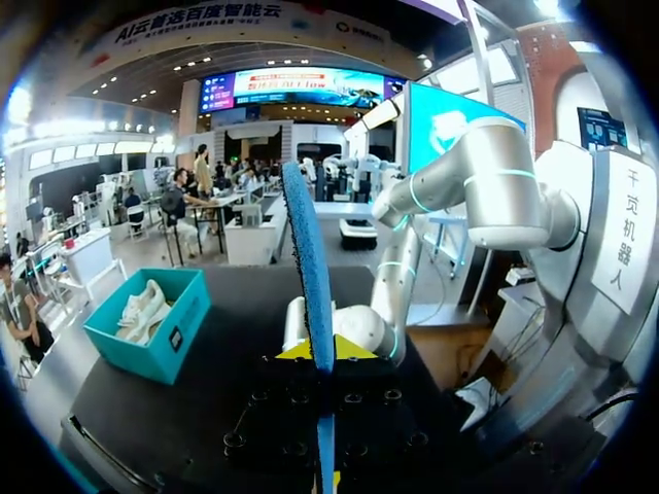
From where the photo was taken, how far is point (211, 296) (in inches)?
28.76

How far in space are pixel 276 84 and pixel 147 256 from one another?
506.1 cm

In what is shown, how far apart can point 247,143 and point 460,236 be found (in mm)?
5662

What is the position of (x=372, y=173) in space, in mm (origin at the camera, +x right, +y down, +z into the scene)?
(638, -1133, 2952)

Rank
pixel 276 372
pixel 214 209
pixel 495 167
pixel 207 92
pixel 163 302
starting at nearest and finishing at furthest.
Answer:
pixel 276 372
pixel 495 167
pixel 163 302
pixel 214 209
pixel 207 92

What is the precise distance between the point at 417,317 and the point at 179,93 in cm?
767.4

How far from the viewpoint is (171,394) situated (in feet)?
1.081

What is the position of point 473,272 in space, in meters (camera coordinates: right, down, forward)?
(1.339, 0.185, 1.685)

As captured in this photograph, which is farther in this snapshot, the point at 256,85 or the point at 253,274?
the point at 256,85

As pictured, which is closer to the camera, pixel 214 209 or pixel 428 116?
pixel 428 116

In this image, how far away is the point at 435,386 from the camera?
413mm

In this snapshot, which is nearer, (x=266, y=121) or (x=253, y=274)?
(x=253, y=274)

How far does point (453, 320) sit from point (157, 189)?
6603mm

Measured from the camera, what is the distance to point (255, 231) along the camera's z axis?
2532mm

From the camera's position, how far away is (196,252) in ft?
9.555

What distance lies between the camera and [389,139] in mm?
5315

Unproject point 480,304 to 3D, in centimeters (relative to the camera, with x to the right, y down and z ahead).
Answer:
(149.5, 51.0, 171.5)

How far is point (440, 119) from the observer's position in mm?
1096

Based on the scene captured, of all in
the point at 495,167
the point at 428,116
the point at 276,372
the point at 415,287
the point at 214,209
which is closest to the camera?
the point at 276,372

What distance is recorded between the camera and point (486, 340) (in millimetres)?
1433

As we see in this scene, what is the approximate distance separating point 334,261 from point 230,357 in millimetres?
2450

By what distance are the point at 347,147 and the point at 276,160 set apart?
2015 mm

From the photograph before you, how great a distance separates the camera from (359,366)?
80 mm
